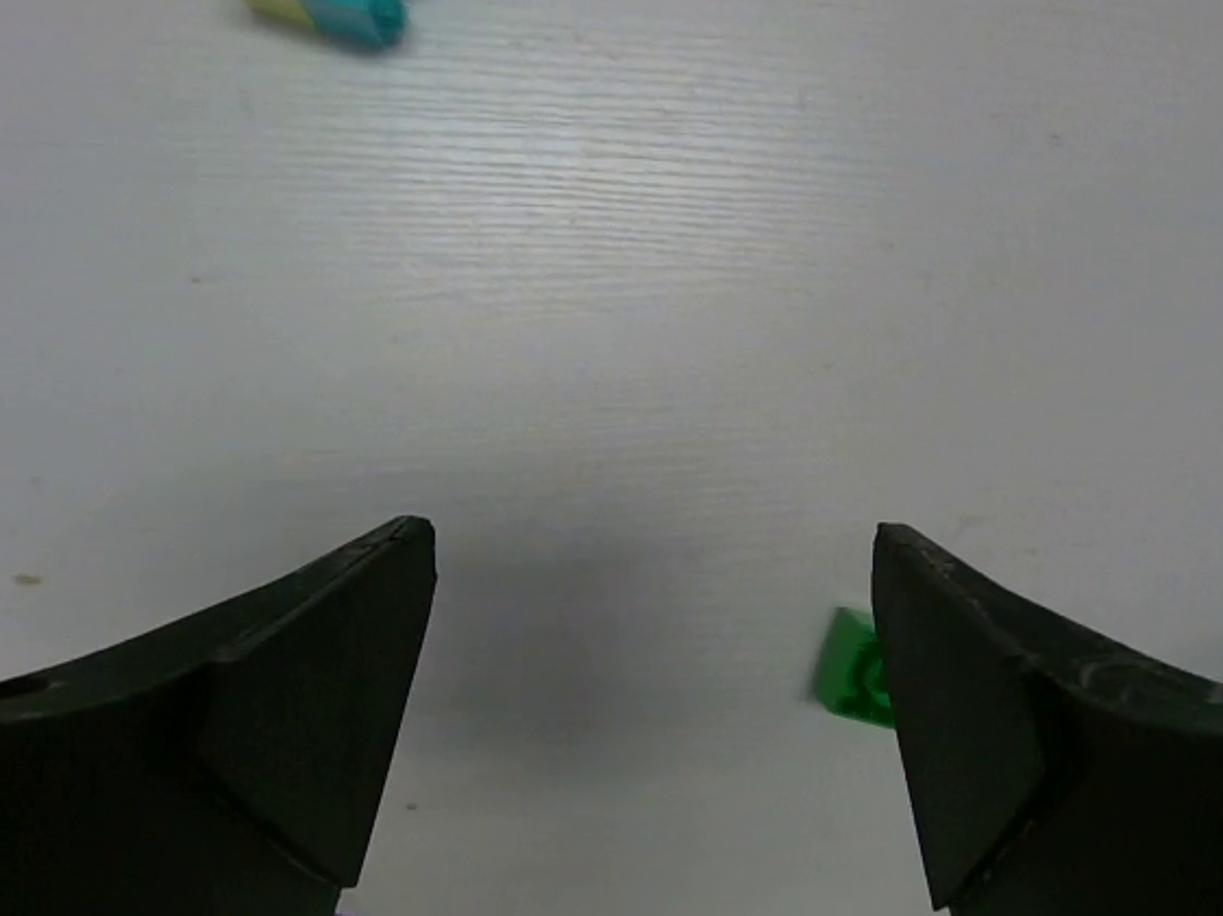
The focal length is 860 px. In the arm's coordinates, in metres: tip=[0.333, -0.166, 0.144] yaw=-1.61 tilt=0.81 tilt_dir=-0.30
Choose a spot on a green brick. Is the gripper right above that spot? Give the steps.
Green brick: at (849, 684)
Spot straight below the gripper: (559, 451)
Gap right in the image ≈ 0.090 m
Gap up in the image ≈ -0.076 m
Image right, in the arm's axes = (cos(yaw), sin(yaw)) = (cos(-1.61), sin(-1.61)) = (-0.039, -0.999)
Image up, in the arm's axes = (-sin(yaw), cos(yaw)) = (0.999, -0.039)
Move = gap right × image right + gap up × image up = 0.090 × (-0.039, -0.999) + (-0.076) × (0.999, -0.039) = (-0.079, -0.087) m
New position = tip + move = (0.333, -0.166) + (-0.079, -0.087) = (0.254, -0.253) m
Distance to move = √((-0.079)² + (-0.087)²) = 0.118 m
Lined up (within 0.02 m)? 0.118 ≥ 0.02, so no
